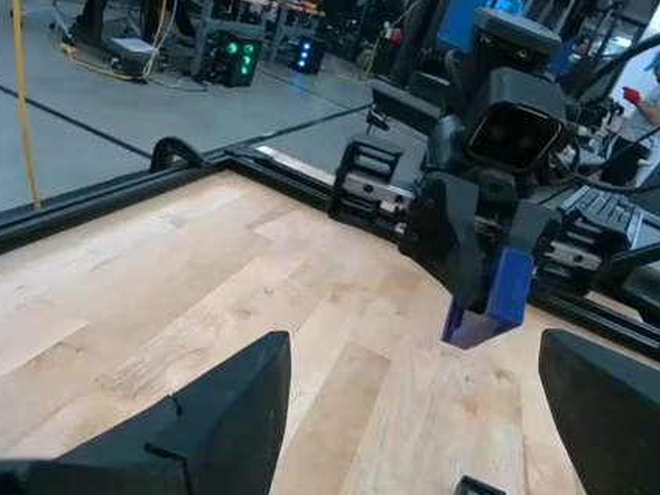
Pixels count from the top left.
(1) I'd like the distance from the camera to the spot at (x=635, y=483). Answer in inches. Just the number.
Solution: 2.8
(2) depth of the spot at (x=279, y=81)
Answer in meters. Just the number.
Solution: 5.461
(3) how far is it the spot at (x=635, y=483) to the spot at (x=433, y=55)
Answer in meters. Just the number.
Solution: 1.110
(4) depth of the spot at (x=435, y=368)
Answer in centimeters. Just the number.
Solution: 50.0
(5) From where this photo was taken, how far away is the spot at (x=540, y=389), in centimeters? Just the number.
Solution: 52.4
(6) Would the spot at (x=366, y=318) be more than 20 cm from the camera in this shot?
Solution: Yes
